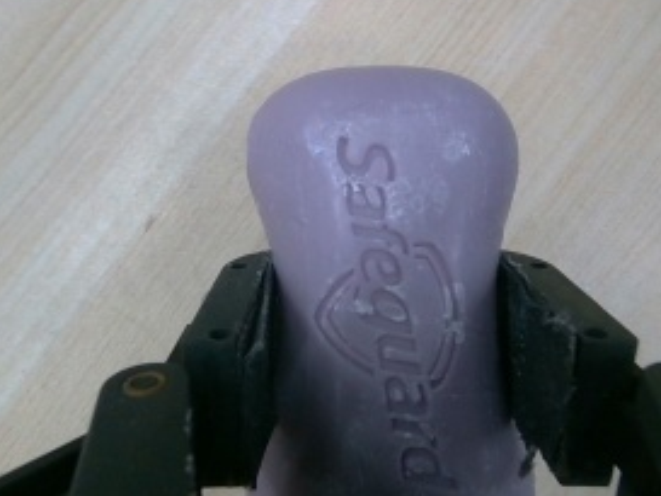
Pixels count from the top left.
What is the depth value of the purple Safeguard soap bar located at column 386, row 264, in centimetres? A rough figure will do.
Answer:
about 8 centimetres
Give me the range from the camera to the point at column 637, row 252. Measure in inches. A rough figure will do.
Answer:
about 6 inches
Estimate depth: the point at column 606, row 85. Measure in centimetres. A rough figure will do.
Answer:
about 15 centimetres
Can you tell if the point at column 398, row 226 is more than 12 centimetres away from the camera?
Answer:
no
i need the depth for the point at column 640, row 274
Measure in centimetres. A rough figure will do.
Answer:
about 15 centimetres
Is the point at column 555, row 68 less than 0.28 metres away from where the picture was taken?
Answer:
yes
